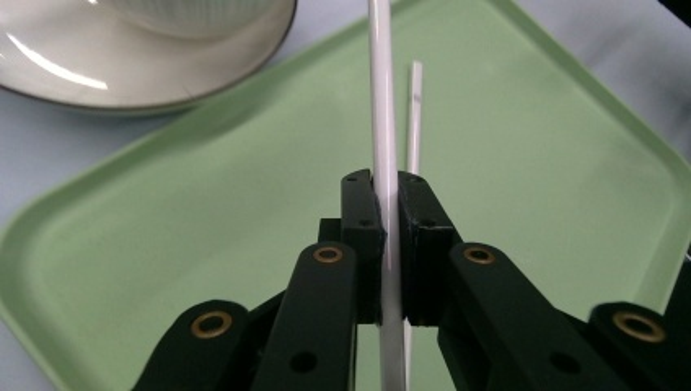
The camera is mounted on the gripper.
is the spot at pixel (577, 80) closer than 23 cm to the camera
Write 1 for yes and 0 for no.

0

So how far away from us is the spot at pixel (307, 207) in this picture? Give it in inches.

7.5 in

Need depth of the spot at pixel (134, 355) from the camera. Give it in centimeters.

14.6 cm

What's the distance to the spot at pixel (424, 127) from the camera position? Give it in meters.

0.234 m

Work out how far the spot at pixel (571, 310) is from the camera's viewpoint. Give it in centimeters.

21.3 cm

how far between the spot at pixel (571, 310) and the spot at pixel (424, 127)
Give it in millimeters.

144 mm

